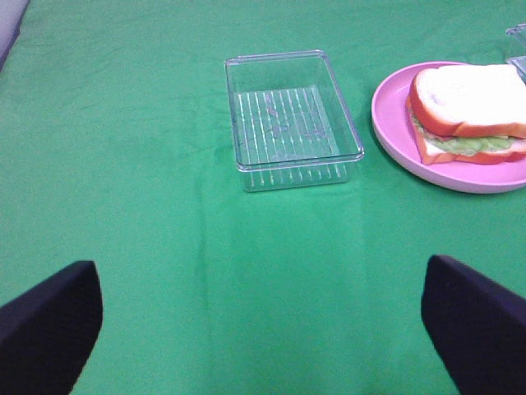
Q1. In which lateral direction, left or right, does the sandwich @ <466, 109> sit relative to the gripper?
A1. right

Q2. In which direction and by how much should the end effector translate sideways to align with the bread slice @ <491, 150>? Answer in millimetres.
A2. right 259 mm

Q3. lateral offset of the plate @ <459, 176> from the gripper fingers? Answer in millimetres.
A3. right 223 mm

